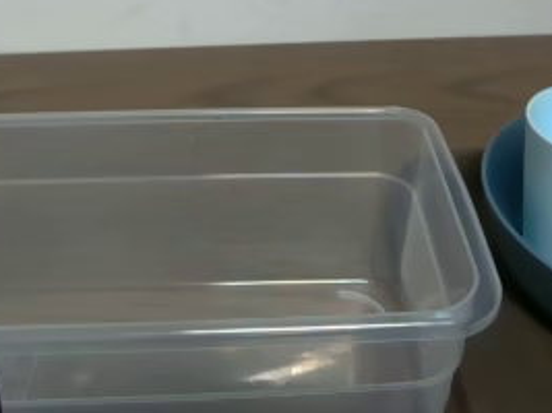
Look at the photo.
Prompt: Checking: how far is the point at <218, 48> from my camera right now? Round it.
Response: around 60 centimeters

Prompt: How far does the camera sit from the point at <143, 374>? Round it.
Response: around 21 centimeters

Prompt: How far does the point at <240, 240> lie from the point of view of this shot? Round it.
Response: around 34 centimeters

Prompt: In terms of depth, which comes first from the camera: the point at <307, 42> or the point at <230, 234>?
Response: the point at <230, 234>

